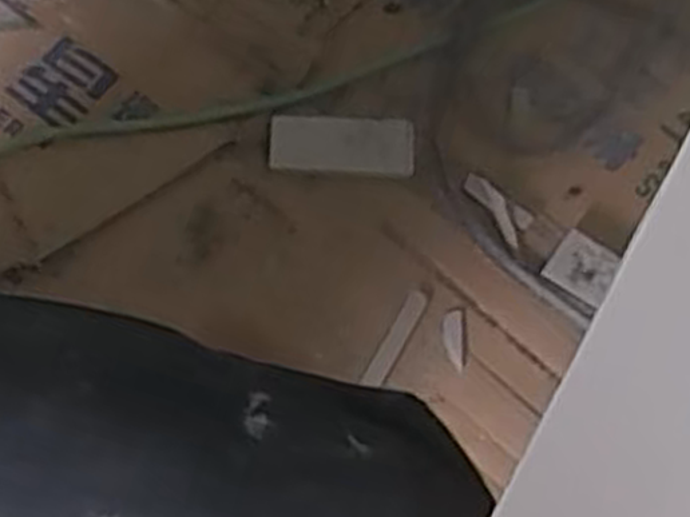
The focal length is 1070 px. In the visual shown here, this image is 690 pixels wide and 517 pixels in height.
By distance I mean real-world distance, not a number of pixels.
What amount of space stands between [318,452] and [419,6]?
47.6cm

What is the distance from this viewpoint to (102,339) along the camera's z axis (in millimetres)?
358

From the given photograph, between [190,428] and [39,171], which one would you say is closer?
[190,428]

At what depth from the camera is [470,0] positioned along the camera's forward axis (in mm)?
737

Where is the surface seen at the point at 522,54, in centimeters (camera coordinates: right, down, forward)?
(11.9, -13.9, 73.1)

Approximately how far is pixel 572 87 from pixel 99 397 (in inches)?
19.15

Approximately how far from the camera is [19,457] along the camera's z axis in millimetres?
310

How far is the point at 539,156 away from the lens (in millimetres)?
712

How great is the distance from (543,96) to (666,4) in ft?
0.349

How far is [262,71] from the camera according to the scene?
28.55 inches

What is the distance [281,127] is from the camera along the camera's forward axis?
703 mm

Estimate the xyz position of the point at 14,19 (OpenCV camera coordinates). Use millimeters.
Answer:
(-231, -167, 731)

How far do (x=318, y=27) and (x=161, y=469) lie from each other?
47.9cm

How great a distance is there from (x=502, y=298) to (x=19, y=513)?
425 millimetres

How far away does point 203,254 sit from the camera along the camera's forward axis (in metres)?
0.699

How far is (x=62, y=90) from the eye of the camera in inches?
28.06

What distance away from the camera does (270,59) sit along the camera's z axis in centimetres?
72.6

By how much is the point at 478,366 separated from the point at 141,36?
0.317 meters

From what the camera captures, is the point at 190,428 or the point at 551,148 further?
the point at 551,148

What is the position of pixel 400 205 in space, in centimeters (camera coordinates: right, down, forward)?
(3.5, -3.5, 69.7)

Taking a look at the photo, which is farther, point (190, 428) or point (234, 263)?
point (234, 263)
